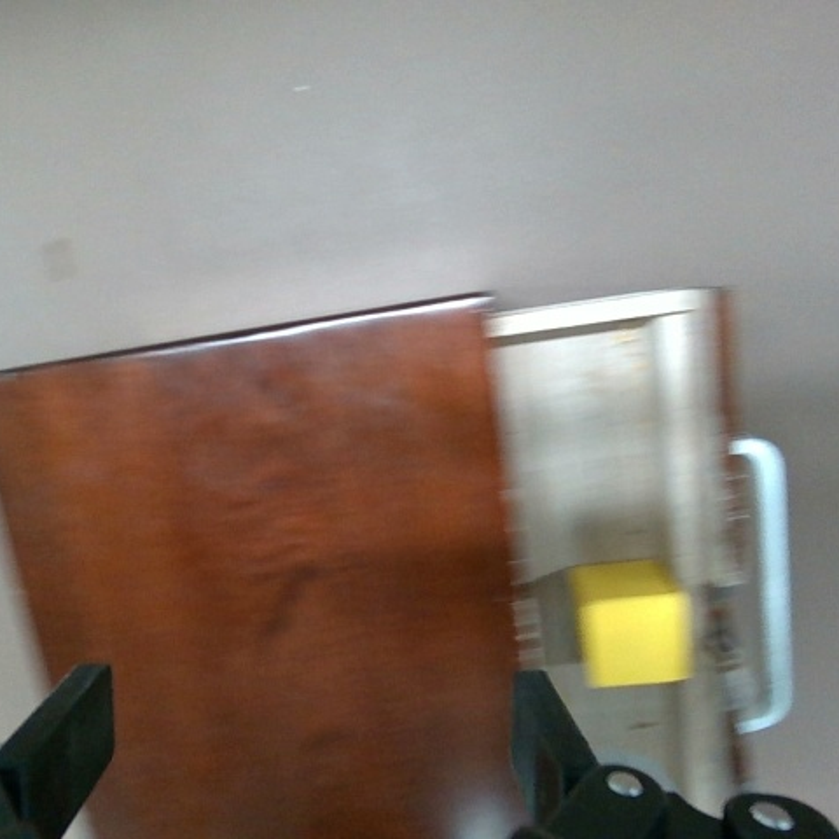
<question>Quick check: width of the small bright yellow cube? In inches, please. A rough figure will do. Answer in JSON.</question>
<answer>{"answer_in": 2}</answer>
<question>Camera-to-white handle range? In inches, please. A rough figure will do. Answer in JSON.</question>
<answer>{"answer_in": 14}</answer>
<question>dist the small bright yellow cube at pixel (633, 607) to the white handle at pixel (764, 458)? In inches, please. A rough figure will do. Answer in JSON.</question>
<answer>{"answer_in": 4}</answer>
